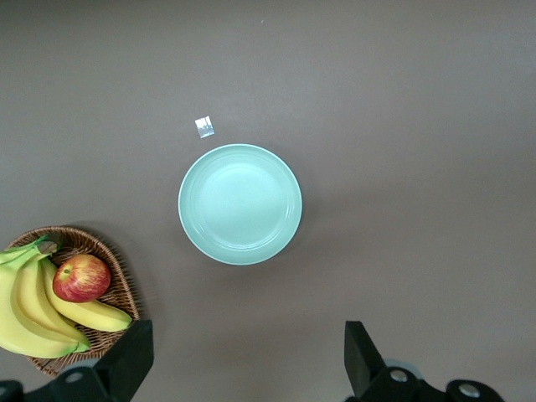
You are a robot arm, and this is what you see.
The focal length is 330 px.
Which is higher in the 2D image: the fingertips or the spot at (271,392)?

the fingertips

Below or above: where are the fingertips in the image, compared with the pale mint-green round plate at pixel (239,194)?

below

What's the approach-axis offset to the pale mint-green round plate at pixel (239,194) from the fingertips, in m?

0.381m

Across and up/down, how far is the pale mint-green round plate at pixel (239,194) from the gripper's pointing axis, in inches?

left: 1.7in and up: 1.8in

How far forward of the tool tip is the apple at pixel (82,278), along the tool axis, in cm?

31.4cm

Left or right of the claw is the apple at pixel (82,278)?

left

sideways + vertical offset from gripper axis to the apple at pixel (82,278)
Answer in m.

left: 0.273m and down: 0.076m

